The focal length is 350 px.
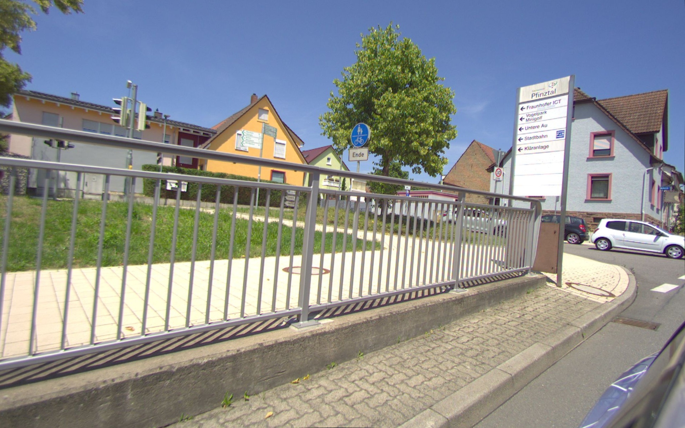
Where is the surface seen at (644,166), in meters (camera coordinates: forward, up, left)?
(22.24, 2.63, -19.23)

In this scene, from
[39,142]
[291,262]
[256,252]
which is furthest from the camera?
[39,142]

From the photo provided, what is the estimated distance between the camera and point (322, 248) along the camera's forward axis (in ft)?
25.4

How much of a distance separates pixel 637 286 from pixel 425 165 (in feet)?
27.5

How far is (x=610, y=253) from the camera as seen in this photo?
569 inches

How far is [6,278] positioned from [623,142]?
29.8m

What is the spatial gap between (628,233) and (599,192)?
34.7ft

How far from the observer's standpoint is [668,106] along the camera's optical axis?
25.6m

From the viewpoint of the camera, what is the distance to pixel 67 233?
6.03 metres

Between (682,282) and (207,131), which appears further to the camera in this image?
(207,131)

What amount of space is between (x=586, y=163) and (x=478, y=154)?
17.0 meters

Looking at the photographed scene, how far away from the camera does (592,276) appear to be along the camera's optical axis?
299 inches

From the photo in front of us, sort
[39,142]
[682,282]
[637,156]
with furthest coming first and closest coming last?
[637,156]
[39,142]
[682,282]

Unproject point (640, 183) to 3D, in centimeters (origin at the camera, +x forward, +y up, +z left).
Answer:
(2232, 160, -1906)

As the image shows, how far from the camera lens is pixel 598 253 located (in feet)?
46.7

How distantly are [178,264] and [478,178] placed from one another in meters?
40.5

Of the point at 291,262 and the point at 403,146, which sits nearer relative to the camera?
the point at 291,262

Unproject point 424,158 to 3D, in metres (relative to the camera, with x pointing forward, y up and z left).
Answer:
(13.51, 1.89, -3.28)

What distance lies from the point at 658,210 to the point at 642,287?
23157 millimetres

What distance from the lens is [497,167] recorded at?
1590 cm

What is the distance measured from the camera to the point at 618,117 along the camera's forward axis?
83.2ft

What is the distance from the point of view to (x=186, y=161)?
3054cm

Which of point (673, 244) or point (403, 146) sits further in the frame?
point (673, 244)
